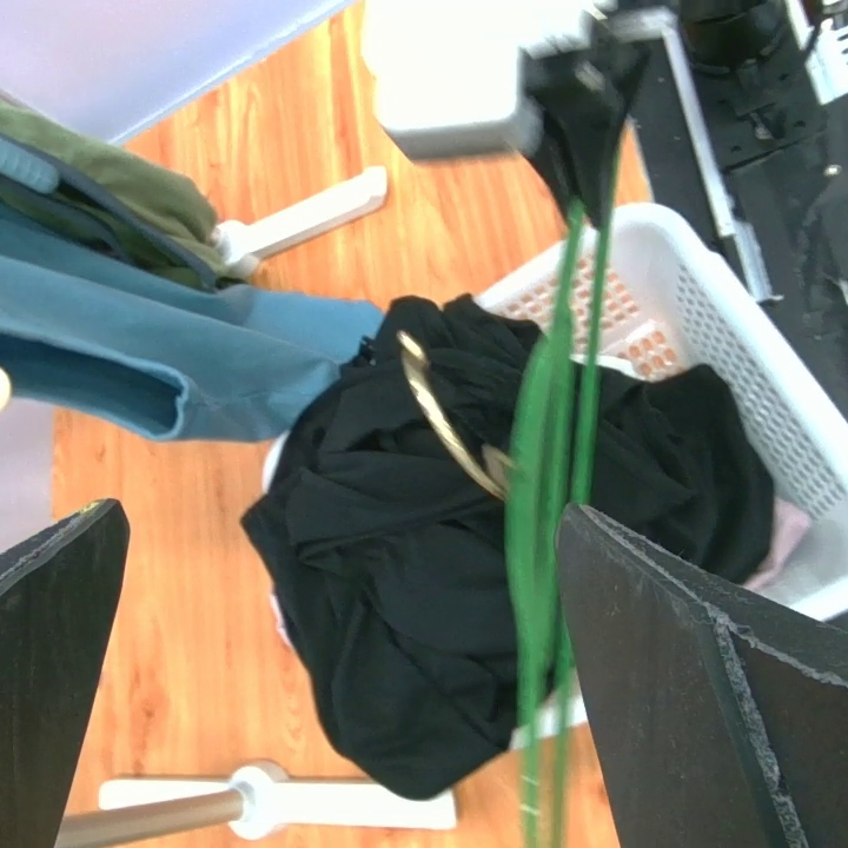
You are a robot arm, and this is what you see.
sideways move to the white perforated plastic basket at (682, 316) - right: 227 mm
measured fingertip distance to the blue garment at (123, 331) - 384 mm
the black cloth at (373, 525) horizontal side vs hand - right
the black cloth at (373, 525) depth (from camera) - 476 mm
